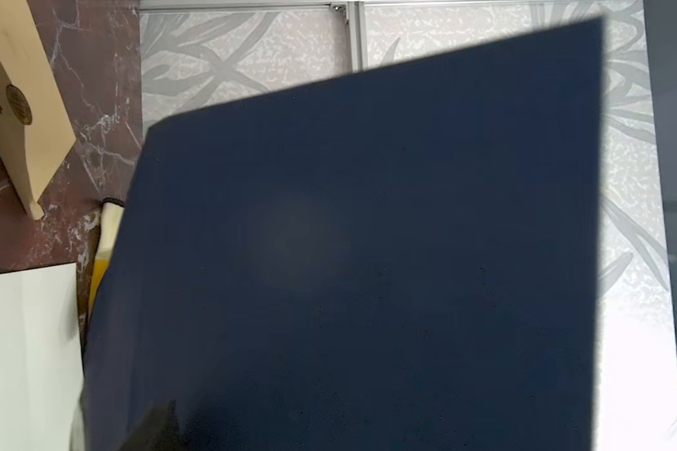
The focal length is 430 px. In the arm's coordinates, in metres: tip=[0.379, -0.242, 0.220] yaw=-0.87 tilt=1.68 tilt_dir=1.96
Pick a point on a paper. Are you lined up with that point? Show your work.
Paper: at (2, 321)
Going straight down, the gripper lands at: (226, 432)
Error right in the image ~ -0.147 m
Error up in the image ~ 0.188 m
Image right, in the arm's axes = (cos(yaw), sin(yaw)) = (cos(-0.87), sin(-0.87)) = (0.645, -0.764)
Image up, in the arm's axes = (-sin(yaw), cos(yaw)) = (0.764, 0.645)
Move = error right * image right + error up * image up = -0.147 * (0.645, -0.764) + 0.188 * (0.764, 0.645) = (0.049, 0.234) m
Goal = tip + move = (0.379, -0.242) + (0.049, 0.234) = (0.428, -0.008) m
Length of the move = sqrt(0.049**2 + 0.234**2) = 0.239 m
Lined up (within 0.02 m)? 0.239 >= 0.02, so no
